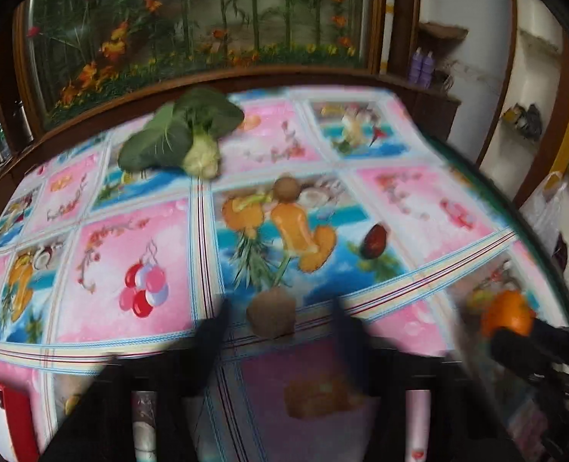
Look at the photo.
Prompt: Estimate the distance between the camera and the pale brown round fruit at pixel (271, 317).
Options: 50 millimeters | 102 millimeters
Response: 102 millimeters

Prompt: Pixel (156, 307) is how far from the camera?
Options: 60 millimeters | 114 millimeters
Response: 114 millimeters

Prompt: How far away from the viewer does pixel (477, 235) sit?
Options: 157 millimeters | 232 millimeters
Response: 157 millimeters

Prompt: How far into the scene is pixel (325, 96), counting from the camera?
Options: 168 millimeters | 290 millimeters
Response: 290 millimeters

Prompt: What is the depth value of pixel (132, 64)?
Options: 683 millimeters | 410 millimeters
Response: 683 millimeters

Prompt: Please tell me the depth of pixel (229, 305) as seen from the camera.
Options: 67 millimeters | 117 millimeters
Response: 117 millimeters

